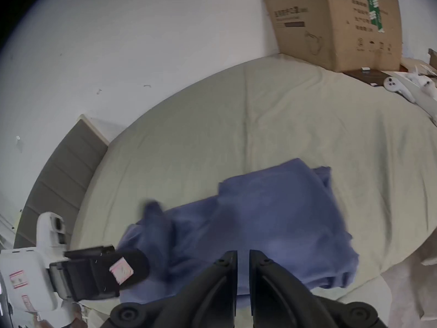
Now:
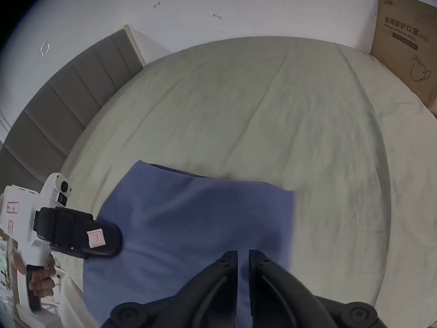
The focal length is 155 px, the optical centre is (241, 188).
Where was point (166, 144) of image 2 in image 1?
[131, 203]
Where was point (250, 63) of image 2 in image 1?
[171, 124]
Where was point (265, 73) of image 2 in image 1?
[179, 130]
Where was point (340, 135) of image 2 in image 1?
[216, 154]
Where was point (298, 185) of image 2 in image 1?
[188, 199]
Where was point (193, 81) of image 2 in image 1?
[140, 154]
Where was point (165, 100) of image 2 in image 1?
[126, 174]
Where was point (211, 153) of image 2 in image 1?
[150, 199]
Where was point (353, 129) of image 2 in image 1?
[227, 144]
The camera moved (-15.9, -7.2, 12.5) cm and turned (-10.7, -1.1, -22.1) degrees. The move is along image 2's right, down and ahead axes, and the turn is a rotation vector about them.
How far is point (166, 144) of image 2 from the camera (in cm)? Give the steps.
Match in image 1: (131, 203)
Lens distortion: too large to triangulate
Estimated depth ≈ 24.3 cm
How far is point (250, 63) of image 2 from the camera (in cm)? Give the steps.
Match in image 1: (171, 124)
Lens distortion: too large to triangulate
Estimated depth ≈ 35.8 cm
